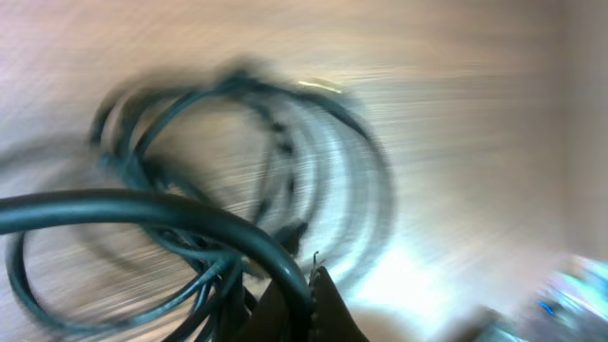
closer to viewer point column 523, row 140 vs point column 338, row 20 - Point column 338, row 20.
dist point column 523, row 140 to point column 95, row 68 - 608 mm.
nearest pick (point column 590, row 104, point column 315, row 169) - Point column 315, row 169.
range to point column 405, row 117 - 346 mm.
